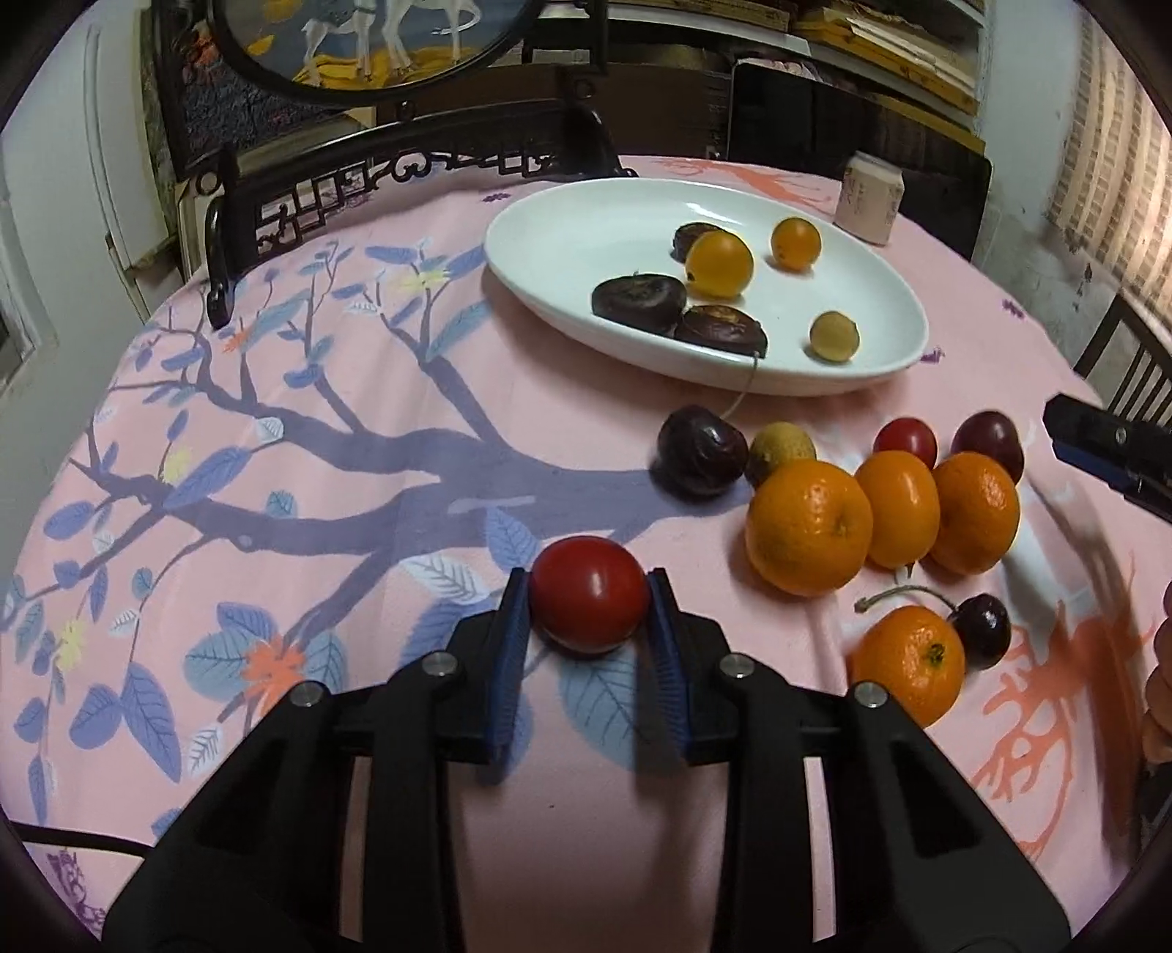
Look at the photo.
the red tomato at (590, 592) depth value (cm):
10.3
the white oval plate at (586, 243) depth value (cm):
26.8
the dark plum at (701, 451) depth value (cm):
13.6
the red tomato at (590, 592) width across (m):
0.030
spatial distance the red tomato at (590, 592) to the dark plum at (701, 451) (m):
0.058
